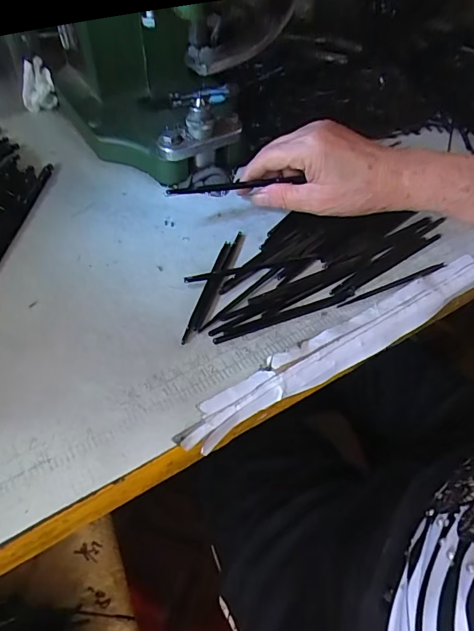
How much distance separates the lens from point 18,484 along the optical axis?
0.228 meters

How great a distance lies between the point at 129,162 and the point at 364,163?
0.201 metres

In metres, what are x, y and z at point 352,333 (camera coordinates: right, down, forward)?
(0.077, 0.012, 0.291)

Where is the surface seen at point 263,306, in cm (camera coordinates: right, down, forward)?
(1.8, -0.6, 30.5)

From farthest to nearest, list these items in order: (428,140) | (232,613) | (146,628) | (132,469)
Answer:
(146,628)
(428,140)
(232,613)
(132,469)

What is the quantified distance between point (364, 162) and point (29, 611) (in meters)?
0.446

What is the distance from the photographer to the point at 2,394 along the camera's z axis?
0.257 meters

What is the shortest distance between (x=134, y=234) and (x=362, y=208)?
0.582 feet

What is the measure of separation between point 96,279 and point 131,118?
18.1cm

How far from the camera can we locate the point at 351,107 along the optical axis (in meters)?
0.469

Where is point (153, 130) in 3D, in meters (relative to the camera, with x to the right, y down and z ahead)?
(-0.075, -0.168, 0.395)

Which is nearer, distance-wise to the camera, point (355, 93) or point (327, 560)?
point (327, 560)

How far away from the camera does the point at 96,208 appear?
0.355 meters

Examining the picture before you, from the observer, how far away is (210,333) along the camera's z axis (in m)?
0.290

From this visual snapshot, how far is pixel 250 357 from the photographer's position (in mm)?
280

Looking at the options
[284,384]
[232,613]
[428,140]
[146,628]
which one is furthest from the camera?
[146,628]

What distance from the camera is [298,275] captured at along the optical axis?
322 millimetres

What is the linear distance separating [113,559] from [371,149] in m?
0.416

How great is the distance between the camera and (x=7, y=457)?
0.236 m

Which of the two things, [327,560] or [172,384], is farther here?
[327,560]

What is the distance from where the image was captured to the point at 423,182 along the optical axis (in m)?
0.328

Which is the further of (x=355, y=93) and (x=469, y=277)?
(x=355, y=93)

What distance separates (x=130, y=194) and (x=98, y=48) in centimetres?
12.6
